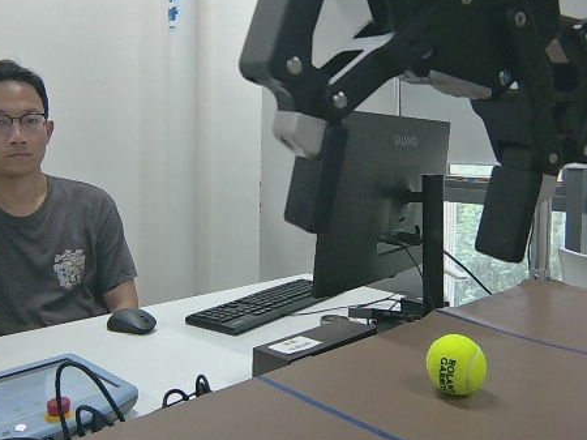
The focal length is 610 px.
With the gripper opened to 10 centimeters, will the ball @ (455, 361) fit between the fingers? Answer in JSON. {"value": true}
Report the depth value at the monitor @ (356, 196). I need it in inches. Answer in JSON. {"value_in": 42.1}
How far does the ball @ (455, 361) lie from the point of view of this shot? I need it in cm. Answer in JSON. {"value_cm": 69.1}
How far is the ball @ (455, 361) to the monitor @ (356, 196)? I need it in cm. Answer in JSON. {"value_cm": 42.2}
